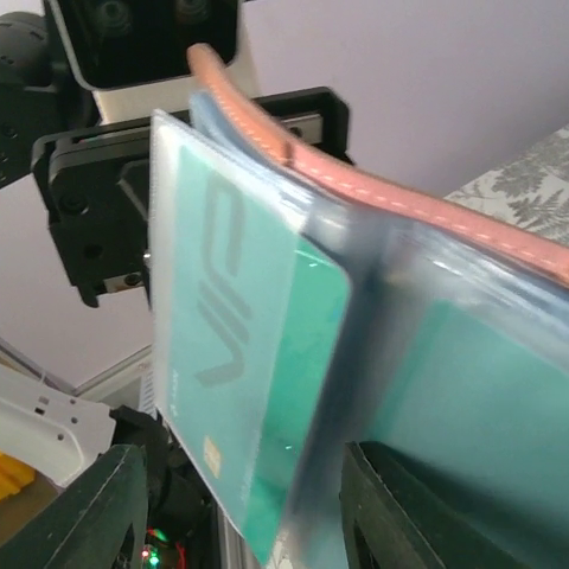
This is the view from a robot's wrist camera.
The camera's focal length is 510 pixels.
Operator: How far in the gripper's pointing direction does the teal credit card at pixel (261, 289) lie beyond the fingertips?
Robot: 0.009 meters or so.
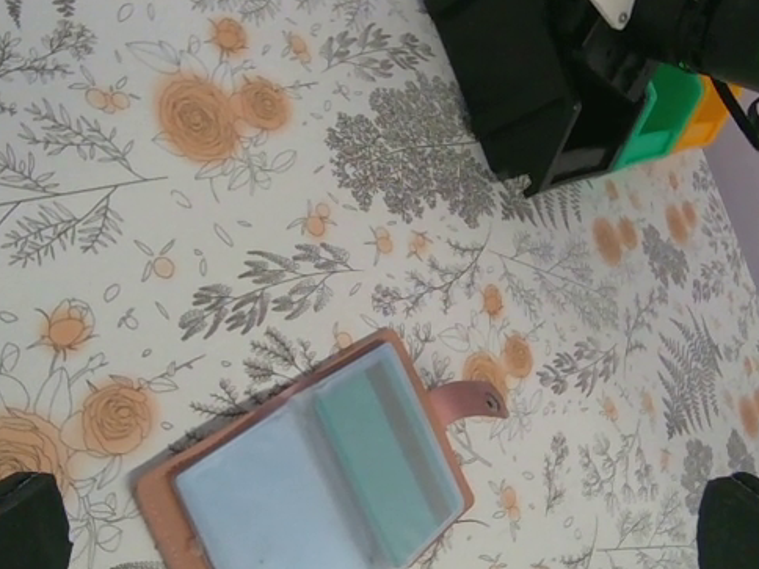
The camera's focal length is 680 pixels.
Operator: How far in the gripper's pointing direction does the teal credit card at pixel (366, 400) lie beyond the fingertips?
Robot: 0.197 meters or so.
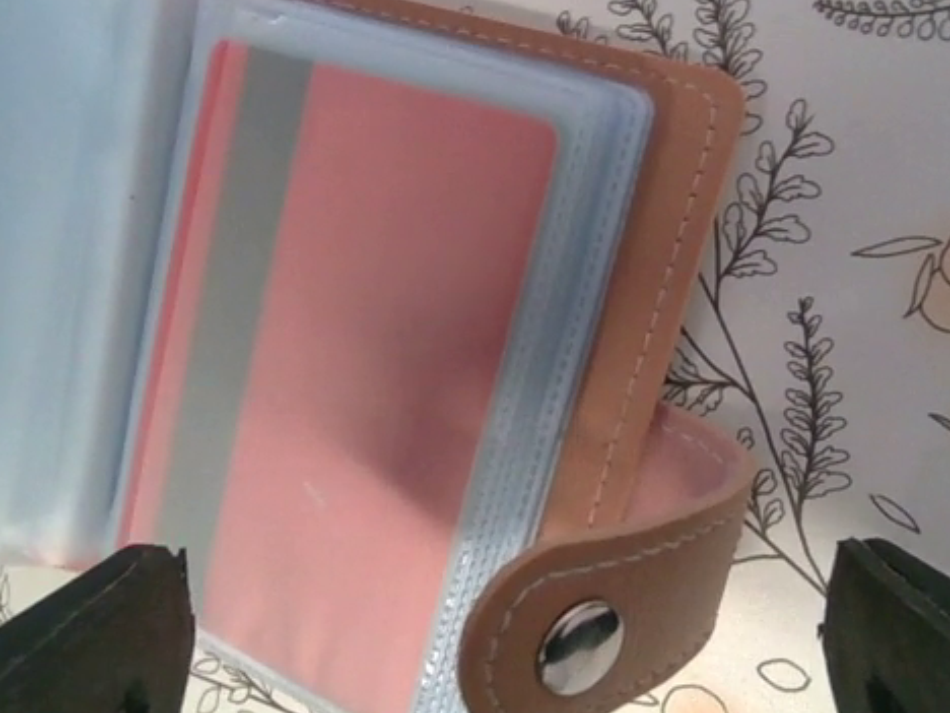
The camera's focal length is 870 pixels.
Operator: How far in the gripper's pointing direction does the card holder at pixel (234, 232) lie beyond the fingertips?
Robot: 0.041 meters or so.
